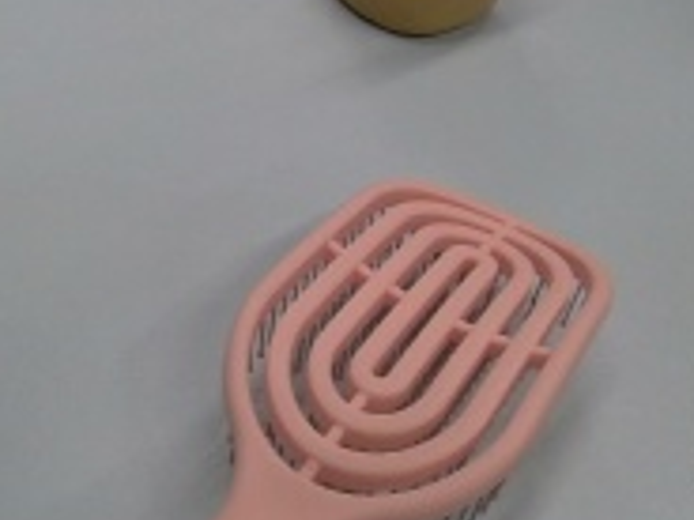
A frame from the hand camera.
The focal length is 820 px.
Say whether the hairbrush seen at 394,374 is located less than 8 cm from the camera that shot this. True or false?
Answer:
False.
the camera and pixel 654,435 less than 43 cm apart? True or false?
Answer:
True.
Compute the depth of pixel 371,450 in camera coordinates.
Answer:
18 cm.
